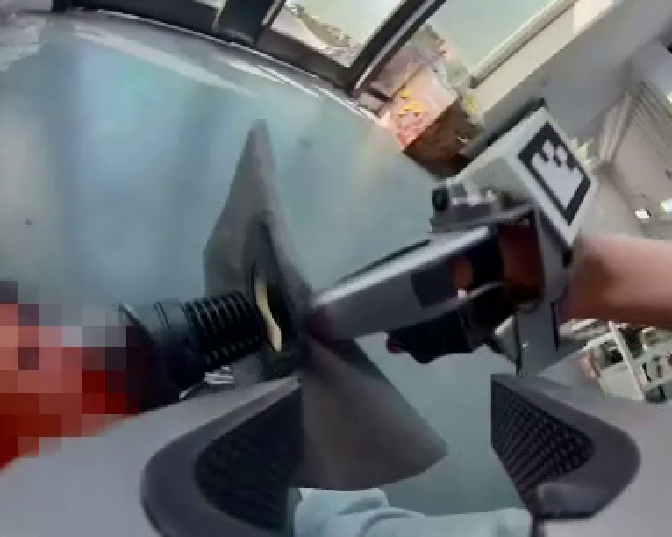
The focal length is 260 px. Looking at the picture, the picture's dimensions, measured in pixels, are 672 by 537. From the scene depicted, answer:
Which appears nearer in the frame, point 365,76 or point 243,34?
point 243,34

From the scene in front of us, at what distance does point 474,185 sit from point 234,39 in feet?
5.294

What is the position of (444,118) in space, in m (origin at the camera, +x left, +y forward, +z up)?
(-0.701, 1.542, 1.025)

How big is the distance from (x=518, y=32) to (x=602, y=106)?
6.764 ft

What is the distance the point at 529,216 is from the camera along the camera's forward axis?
0.108m

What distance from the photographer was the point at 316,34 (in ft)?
4.064

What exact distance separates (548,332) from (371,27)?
187.1cm

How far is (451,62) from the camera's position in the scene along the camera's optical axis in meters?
1.616

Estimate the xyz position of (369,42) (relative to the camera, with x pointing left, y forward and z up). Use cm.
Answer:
(-14.1, 135.0, 140.9)

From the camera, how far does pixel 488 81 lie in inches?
70.04

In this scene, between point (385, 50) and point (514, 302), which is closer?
point (514, 302)

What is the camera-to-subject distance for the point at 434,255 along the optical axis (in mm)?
117

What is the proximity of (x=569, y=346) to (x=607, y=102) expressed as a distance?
4.351 metres

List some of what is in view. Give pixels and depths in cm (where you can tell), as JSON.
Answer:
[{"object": "bag", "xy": [314, 372], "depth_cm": 14.2}, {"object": "inlet", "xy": [207, 332]}]

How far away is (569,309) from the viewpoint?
141 millimetres

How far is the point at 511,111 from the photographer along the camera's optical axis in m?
1.915

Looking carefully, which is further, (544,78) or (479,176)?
(544,78)

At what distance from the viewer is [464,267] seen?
0.404 feet
